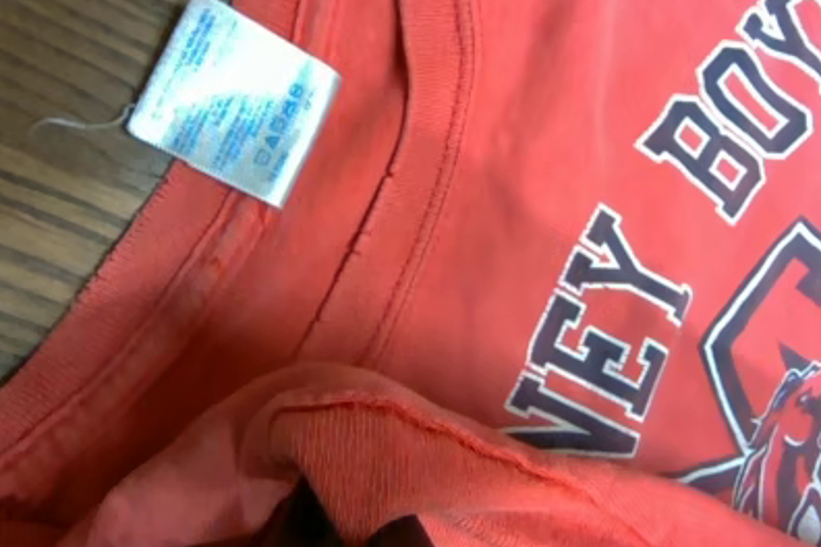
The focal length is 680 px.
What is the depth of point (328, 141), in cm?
15.4
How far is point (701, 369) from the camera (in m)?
0.199
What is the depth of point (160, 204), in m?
0.145
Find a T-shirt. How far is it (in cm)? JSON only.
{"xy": [633, 231], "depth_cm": 18.4}
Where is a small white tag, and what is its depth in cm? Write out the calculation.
Location: (233, 106)
Edges: (159, 59), (314, 139)
Apparent size = sqrt((314 - 159)^2 + (139 - 59)^2) = 174 px
Real size: about 3.6 cm
Distance from the camera = focal length * real size / apparent size = 680 * 3.6 / 174 = 14.1 cm
